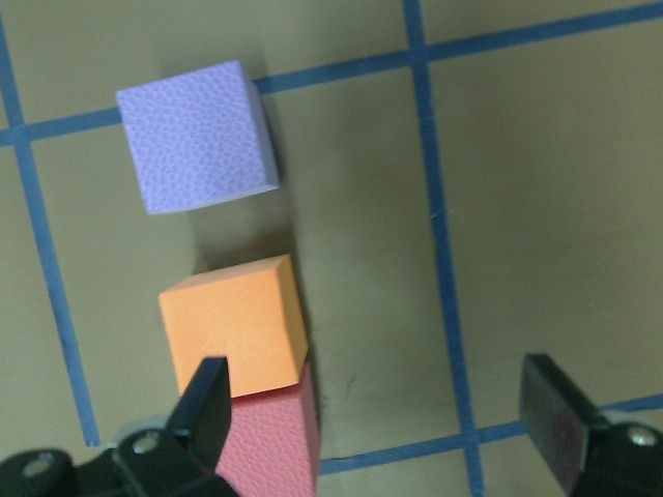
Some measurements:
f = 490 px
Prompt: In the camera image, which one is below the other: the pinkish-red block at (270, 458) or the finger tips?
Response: The pinkish-red block at (270, 458)

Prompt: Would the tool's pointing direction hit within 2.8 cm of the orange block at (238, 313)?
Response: No

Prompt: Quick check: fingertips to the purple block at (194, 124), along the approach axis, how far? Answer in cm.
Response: 8.0 cm

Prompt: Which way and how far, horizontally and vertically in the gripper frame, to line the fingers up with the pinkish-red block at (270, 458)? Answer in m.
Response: Left by 0.049 m / down by 0.088 m

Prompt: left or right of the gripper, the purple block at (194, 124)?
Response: Left

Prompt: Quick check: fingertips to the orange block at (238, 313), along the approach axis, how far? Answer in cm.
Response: 7.8 cm

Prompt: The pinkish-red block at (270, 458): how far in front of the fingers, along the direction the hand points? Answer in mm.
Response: 74 mm

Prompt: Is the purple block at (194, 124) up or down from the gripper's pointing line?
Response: Up

